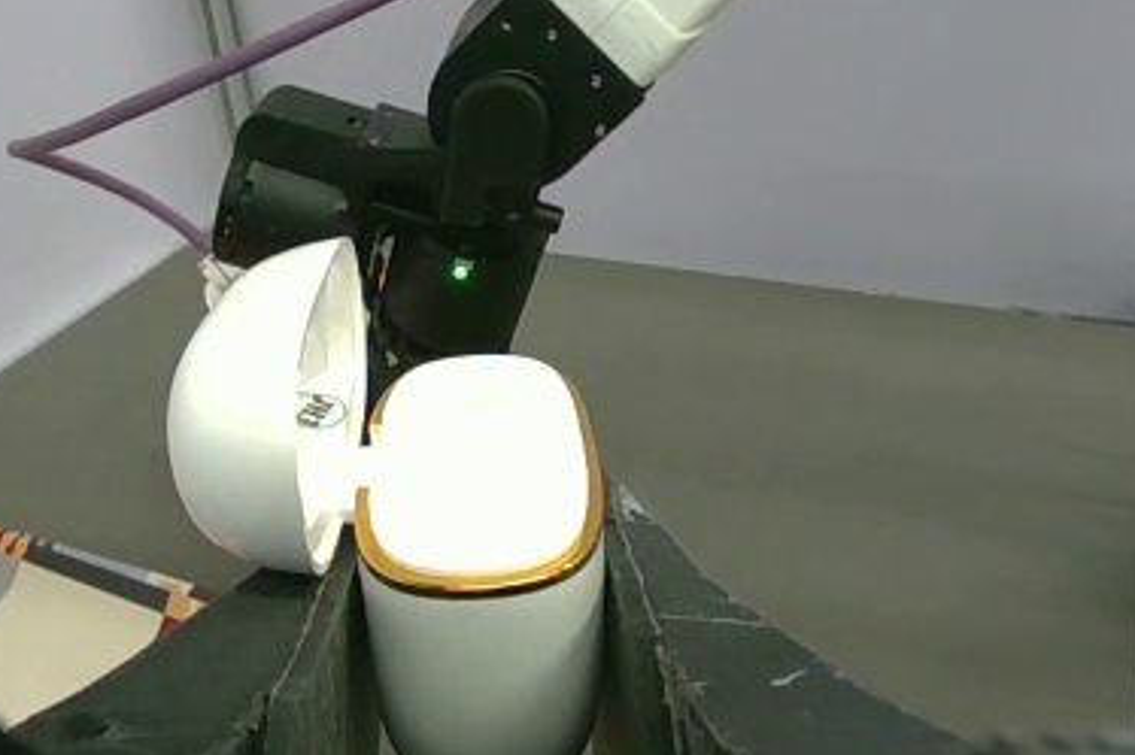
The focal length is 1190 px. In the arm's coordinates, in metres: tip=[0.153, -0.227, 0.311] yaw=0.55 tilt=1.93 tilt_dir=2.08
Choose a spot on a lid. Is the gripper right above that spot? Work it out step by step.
Lid: at (271, 380)
Going straight down, the gripper lands: below the picture
Offset right in the picture: about -0.014 m
Offset up in the picture: about -0.027 m (as if seen from straight overhead; perspective puts the point's pixel above the landing spot)
Picture right, in the arm's axes = (cos(yaw), sin(yaw)) = (cos(0.55), sin(0.55)) = (0.853, 0.523)
Picture up, in the arm's axes = (-sin(yaw), cos(yaw)) = (-0.523, 0.853)
Move = offset right * picture right + offset up * picture up = -0.014 * (0.853, 0.523) + (-0.027) * (-0.523, 0.853) = (0.002, -0.030) m
Target = tip + move = (0.153, -0.227) + (0.002, -0.030) = (0.155, -0.257) m
Distance to move = sqrt(0.002^2 + (-0.030)^2) = 0.030 m
Lined up (within 0.02 m)? 0.030 >= 0.02, so no
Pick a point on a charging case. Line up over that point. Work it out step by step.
Charging case: at (474, 489)
Going straight down, the gripper lands: below the picture
Offset right in the picture: about 0.002 m
Offset up in the picture: about -0.027 m (as if seen from straight overhead; perspective puts the point's pixel above the landing spot)
Picture right, in the arm's axes = (cos(yaw), sin(yaw)) = (cos(0.55), sin(0.55)) = (0.853, 0.523)
Picture up, in the arm's axes = (-sin(yaw), cos(yaw)) = (-0.523, 0.853)
Move = offset right * picture right + offset up * picture up = 0.002 * (0.853, 0.523) + (-0.027) * (-0.523, 0.853) = (0.016, -0.022) m
Target = tip + move = (0.153, -0.227) + (0.016, -0.022) = (0.169, -0.249) m
Distance to move = sqrt(0.016^2 + (-0.022)^2) = 0.027 m
Lined up before the move (within 0.02 m)? 0.027 >= 0.02, so no
